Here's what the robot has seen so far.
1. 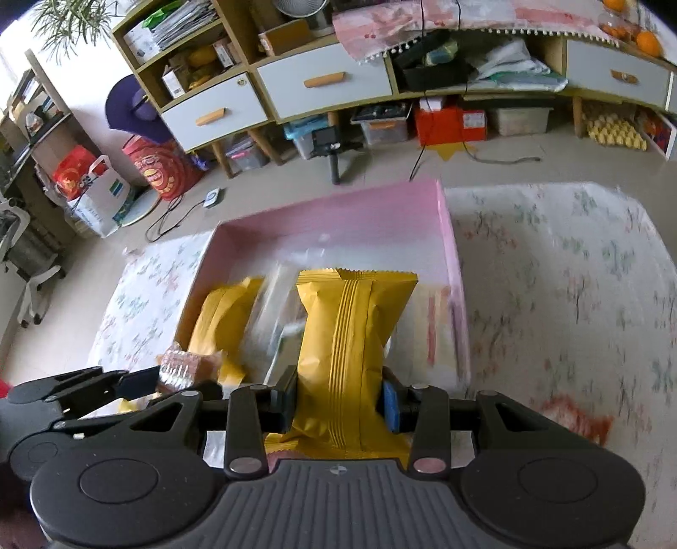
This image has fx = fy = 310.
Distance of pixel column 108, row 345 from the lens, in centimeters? 36.7 cm, roughly.
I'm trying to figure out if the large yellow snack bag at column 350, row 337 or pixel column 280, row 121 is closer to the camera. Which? The large yellow snack bag at column 350, row 337 is closest.
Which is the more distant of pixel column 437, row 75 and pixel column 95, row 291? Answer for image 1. I think pixel column 95, row 291.
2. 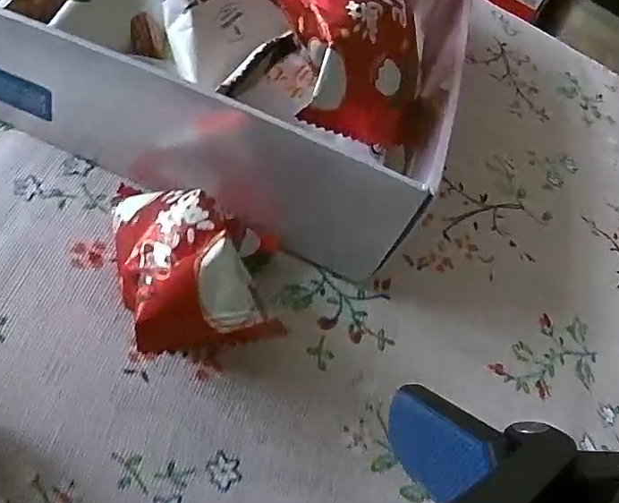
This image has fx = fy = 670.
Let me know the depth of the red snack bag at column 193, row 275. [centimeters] 14.5 cm or so.
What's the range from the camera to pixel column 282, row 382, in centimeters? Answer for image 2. I'd say 18.1 cm.
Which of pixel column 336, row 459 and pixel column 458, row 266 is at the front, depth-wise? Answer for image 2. Pixel column 336, row 459, it seems.
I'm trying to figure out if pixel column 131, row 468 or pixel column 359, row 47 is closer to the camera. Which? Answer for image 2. Going with pixel column 131, row 468.
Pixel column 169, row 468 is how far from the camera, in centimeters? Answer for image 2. Its depth is about 15.6 cm.
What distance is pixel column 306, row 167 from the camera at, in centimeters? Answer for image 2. 17.5 cm, roughly.
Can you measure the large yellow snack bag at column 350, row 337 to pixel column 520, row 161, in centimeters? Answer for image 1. Best guess: 92.9 cm.
